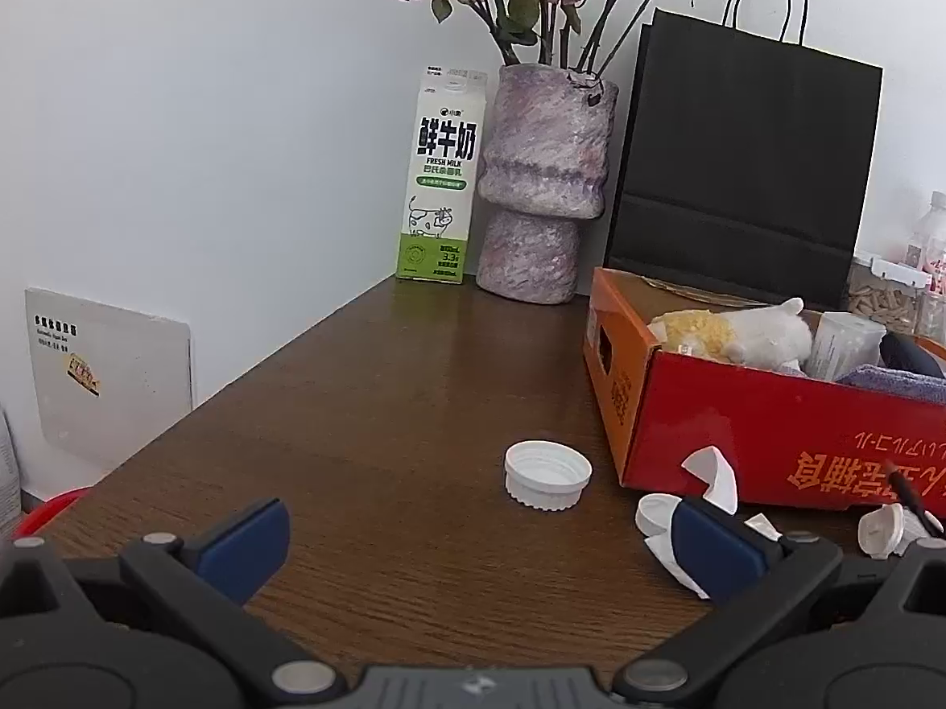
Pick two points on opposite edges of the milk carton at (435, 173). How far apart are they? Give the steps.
True size: about 7.0 cm
Endpoints: (409, 170), (475, 179)
Size in the image = sqrt((475 - 409)^2 + (179 - 170)^2) = 67 px
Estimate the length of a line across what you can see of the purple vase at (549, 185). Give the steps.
True size: about 12.6 cm
Endpoints: (479, 176), (602, 192)
Size in the image = sqrt((602 - 479)^2 + (192 - 176)^2) = 124 px
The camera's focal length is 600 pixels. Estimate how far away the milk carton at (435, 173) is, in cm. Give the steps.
Depth = focal length * true size / size in the image = 600 * 7.0 / 67 = 62.7 cm
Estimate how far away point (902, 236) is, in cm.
61.4
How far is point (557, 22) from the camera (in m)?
0.523
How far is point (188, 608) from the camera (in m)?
0.069
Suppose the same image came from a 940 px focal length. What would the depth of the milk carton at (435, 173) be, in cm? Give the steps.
Depth = focal length * true size / size in the image = 940 * 7.0 / 67 = 98.2 cm
